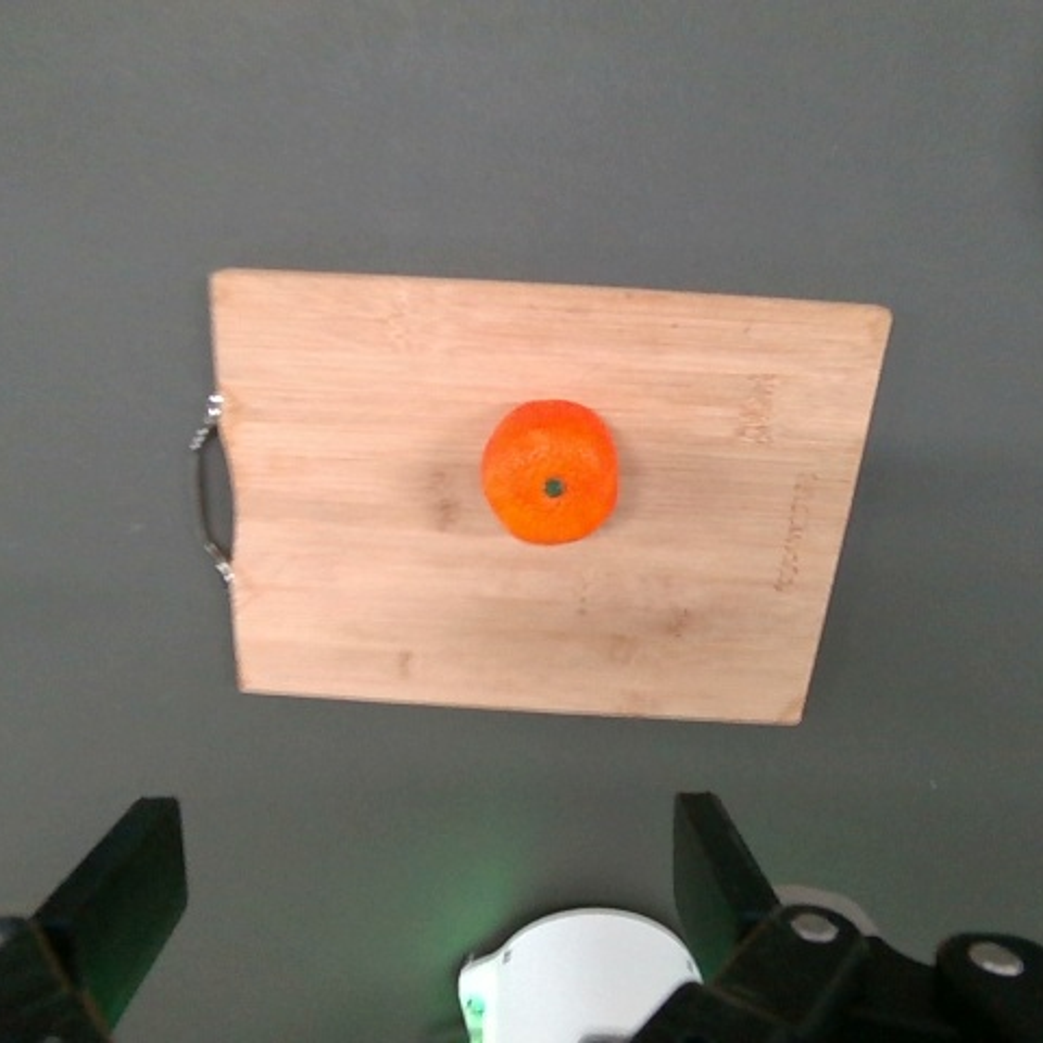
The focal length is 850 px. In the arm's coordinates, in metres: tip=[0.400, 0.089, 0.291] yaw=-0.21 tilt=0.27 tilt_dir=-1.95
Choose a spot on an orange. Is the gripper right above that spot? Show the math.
Orange: pixel (548, 457)
Where the gripper would land: (484, 481)
Gap right in the picture ~ 0.029 m
Gap up in the picture ~ 0.013 m
Picture right, in the arm's axes = (cos(yaw), sin(yaw)) = (cos(-0.21), sin(-0.21)) = (0.978, -0.208)
Picture up, in the arm's axes = (-sin(yaw), cos(yaw)) = (0.208, 0.978)
Move = gap right * picture right + gap up * picture up = 0.029 * (0.978, -0.208) + 0.013 * (0.208, 0.978) = (0.031, 0.007) m
Goal = tip + move = (0.400, 0.089) + (0.031, 0.007) = (0.431, 0.096) m
Length of the move = sqrt(0.031**2 + 0.007**2) = 0.032 m
Lined up (within 0.02 m)? 0.032 >= 0.02, so no
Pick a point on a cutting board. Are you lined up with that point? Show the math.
Cutting board: pixel (383, 585)
Where the gripper would land: (484, 481)
Gap right in the picture ~ -0.060 m
Gap up in the picture ~ -0.075 m
Picture right, in the arm's axes = (cos(yaw), sin(yaw)) = (cos(-0.21), sin(-0.21)) = (0.978, -0.208)
Picture up, in the arm's axes = (-sin(yaw), cos(yaw)) = (0.208, 0.978)
Move = gap right * picture right + gap up * picture up = -0.060 * (0.978, -0.208) + (-0.075) * (0.208, 0.978) = (-0.074, -0.061) m
Goal = tip + move = (0.400, 0.089) + (-0.074, -0.061) = (0.326, 0.028) m
Length of the move = sqrt((-0.074)**2 + (-0.061)**2) = 0.096 m
Lined up (within 0.02 m)? 0.096 >= 0.02, so no
